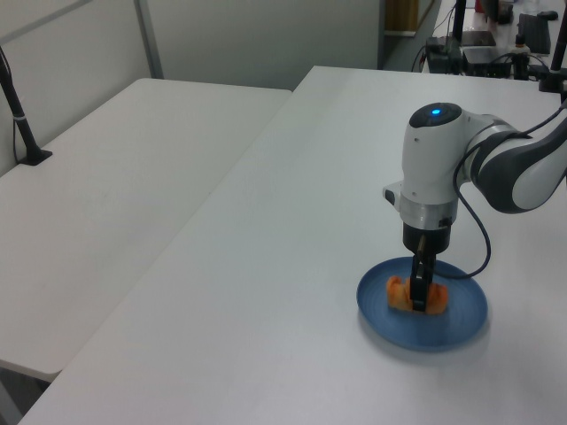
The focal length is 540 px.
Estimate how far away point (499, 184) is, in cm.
71.5
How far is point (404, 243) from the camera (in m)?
0.882
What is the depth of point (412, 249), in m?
0.867
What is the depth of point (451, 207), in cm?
81.0
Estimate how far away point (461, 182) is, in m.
0.818
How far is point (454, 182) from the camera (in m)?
0.795
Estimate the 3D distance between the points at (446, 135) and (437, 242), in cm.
18.5
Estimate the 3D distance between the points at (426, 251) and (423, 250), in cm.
0.7
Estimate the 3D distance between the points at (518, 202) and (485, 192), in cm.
4.5
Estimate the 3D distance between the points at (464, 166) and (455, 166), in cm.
3.1
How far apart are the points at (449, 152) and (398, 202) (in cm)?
13.1
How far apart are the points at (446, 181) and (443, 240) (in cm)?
11.5
